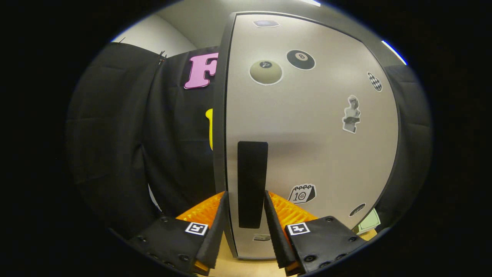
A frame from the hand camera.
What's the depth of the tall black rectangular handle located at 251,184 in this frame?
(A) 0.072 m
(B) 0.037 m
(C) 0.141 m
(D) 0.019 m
(C) 0.141 m

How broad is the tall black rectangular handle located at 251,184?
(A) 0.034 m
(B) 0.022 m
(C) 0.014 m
(A) 0.034 m

